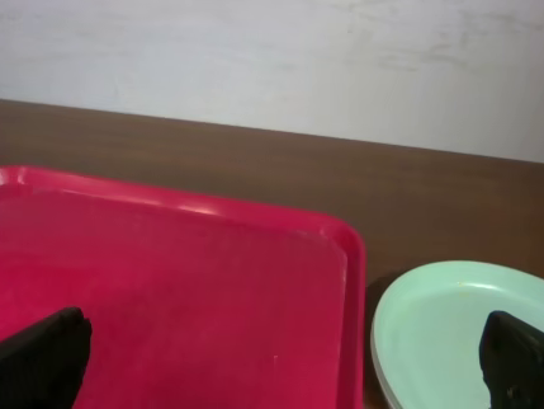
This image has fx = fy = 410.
**Would the hand remain short of the red tray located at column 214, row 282 following a 30 cm forward move along its axis? True or false?**
False.

**What depth does the camera see the plate located at column 440, row 300 at?**
Approx. 33.2 cm.

**Check: the red tray lies to the left of the end effector? True or false?**
True.

**The plate located at column 440, row 300, left of the hand or right of it?**
Right.

